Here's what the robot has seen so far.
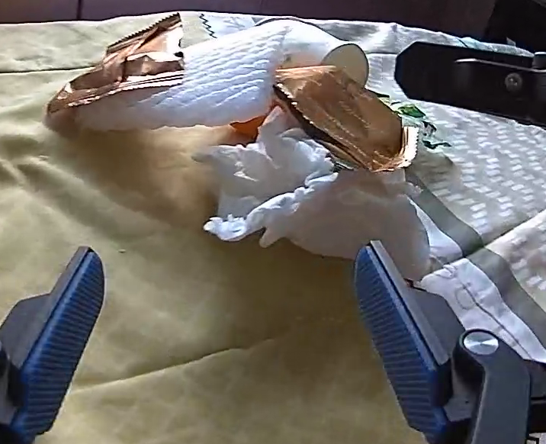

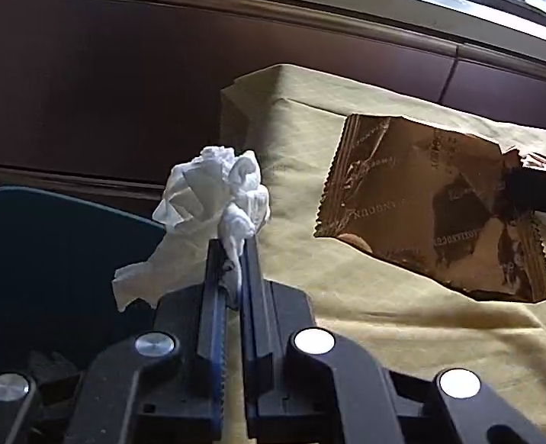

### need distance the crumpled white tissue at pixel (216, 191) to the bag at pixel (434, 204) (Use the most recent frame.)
9.6 centimeters.

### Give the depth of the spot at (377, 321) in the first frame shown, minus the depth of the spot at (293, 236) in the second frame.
-17.7 centimeters.

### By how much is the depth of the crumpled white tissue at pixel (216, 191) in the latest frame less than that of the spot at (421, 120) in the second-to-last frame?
22.5 centimeters.

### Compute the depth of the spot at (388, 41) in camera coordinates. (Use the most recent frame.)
63.5 centimeters.

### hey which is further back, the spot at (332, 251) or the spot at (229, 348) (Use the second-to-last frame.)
The spot at (332, 251).

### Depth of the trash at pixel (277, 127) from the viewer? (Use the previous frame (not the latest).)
21.1 centimeters.

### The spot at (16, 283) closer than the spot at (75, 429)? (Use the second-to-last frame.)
No.

